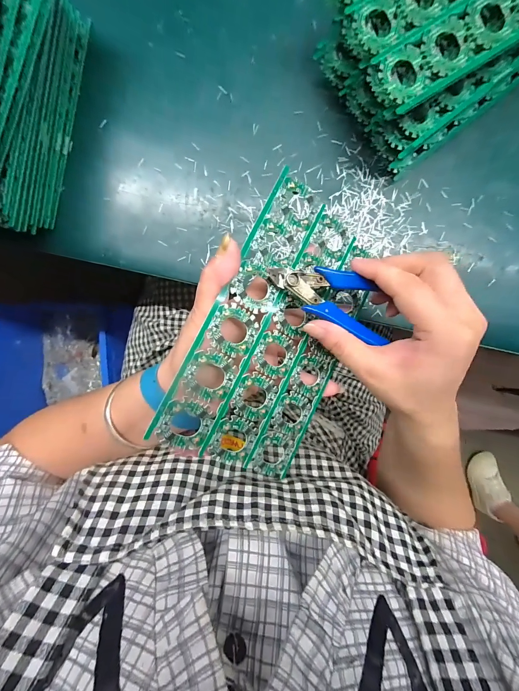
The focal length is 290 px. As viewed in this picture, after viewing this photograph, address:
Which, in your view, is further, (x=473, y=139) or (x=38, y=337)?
(x=38, y=337)

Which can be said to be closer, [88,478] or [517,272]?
[88,478]

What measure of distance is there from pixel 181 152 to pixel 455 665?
0.442 meters

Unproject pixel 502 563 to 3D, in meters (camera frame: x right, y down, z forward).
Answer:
(1.535, 1.375, 1.831)

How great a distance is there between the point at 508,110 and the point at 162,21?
13.57 inches

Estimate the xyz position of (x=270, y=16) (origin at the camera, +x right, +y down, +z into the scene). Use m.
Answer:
(0.011, -0.315, 0.278)

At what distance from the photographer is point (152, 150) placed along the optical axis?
29.7cm

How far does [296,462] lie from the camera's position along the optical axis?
26.6cm

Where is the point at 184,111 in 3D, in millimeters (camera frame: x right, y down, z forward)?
(-75, -236, 292)

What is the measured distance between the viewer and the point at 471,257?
0.298 m

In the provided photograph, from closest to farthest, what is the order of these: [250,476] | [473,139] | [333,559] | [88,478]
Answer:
[333,559]
[88,478]
[250,476]
[473,139]

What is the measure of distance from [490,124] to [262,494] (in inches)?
15.65

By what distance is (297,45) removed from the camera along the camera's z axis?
0.906ft

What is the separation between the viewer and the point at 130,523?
0.187 m

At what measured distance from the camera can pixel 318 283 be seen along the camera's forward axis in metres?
0.207

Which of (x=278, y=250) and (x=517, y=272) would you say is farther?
(x=517, y=272)

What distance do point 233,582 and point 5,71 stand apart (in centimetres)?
40.1

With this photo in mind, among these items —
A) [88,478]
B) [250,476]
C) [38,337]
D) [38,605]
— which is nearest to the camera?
[38,605]

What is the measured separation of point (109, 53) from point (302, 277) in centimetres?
31.3

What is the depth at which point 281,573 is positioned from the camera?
17.6 centimetres

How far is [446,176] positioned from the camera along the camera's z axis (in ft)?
0.949

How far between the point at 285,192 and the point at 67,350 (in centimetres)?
113.5

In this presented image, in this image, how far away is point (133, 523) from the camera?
0.187m
